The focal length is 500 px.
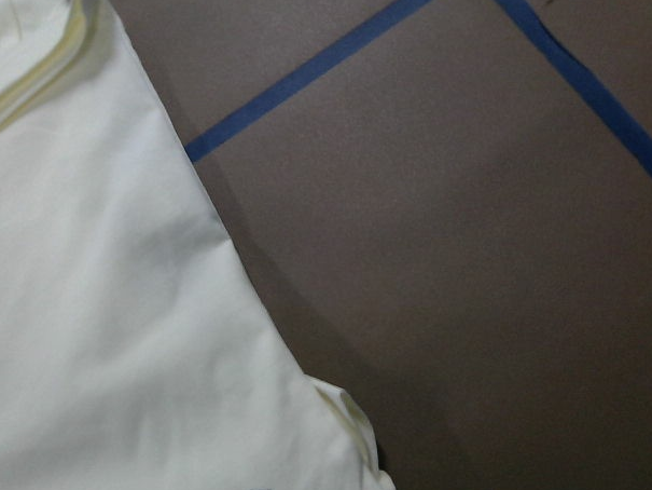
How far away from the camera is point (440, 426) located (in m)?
0.187

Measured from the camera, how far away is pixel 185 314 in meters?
0.209

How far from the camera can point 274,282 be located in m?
0.211

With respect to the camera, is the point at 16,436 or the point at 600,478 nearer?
the point at 600,478

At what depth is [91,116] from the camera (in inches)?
9.47

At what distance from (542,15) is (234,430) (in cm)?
21.5

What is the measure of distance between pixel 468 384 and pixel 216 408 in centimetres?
9.9

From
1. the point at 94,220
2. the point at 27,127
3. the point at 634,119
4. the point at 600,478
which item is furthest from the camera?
the point at 27,127

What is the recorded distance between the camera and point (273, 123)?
0.226 meters

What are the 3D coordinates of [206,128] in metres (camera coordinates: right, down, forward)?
(-0.056, -0.054, 0.232)

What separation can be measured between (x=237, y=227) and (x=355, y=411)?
3.61 inches

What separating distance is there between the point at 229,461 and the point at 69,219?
0.129 metres

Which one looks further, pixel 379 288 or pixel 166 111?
pixel 166 111

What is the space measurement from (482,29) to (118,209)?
18.0 cm

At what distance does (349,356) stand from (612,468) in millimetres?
101

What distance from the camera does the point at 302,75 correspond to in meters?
0.228

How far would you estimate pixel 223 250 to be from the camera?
0.701ft

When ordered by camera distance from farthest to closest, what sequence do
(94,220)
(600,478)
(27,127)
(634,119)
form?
1. (27,127)
2. (94,220)
3. (634,119)
4. (600,478)

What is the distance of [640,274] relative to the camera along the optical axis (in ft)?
0.607

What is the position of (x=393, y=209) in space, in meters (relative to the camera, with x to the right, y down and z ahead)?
(0.028, -0.015, 0.208)

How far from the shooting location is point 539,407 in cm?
18.3

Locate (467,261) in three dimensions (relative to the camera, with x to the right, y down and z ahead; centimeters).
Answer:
(5.6, 0.7, 19.8)

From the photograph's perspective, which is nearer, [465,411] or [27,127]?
[465,411]
